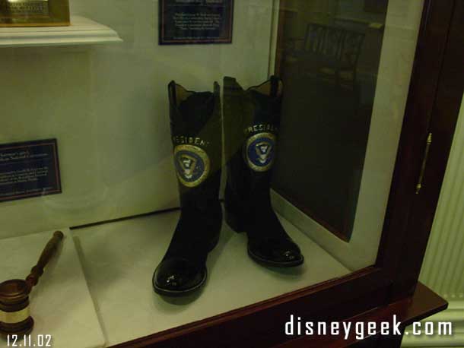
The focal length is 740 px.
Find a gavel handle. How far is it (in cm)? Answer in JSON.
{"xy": [44, 258], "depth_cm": 128.8}
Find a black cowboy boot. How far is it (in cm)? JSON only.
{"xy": [192, 189], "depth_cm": 140.8}
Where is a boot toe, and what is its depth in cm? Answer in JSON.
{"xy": [276, 253], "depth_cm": 142.1}
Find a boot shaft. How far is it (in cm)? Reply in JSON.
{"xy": [197, 143], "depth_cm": 136.4}
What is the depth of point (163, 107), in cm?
138.8
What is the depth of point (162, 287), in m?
1.299
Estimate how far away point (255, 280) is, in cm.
134.7
